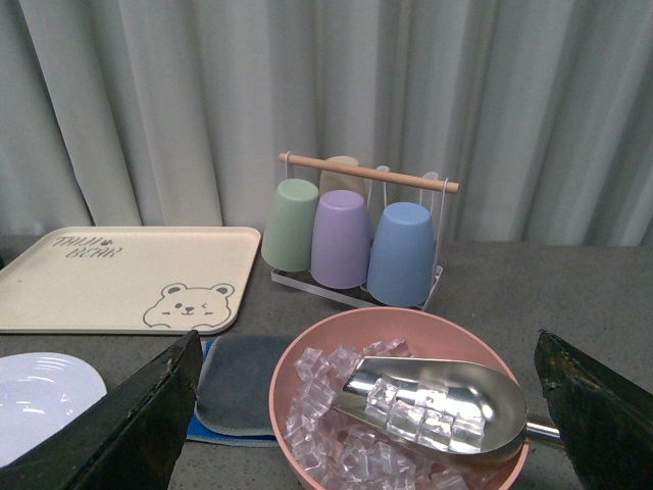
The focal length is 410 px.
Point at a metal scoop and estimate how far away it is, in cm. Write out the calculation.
Position in the image: (484, 392)
Endpoints: (359, 365), (523, 441)
Size in the image = √((523 − 359)² + (441 − 365)²) = 181 px
Real size ≈ 13.8 cm
Distance = focal length × real size / size in the image = 410 × 13.8 / 181 = 31.3 cm
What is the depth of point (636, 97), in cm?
59.9
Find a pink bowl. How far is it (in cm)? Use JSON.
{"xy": [434, 337], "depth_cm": 39.7}
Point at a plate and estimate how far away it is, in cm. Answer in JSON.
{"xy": [48, 388], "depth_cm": 42.5}
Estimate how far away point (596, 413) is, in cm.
7.9
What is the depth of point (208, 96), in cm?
63.0
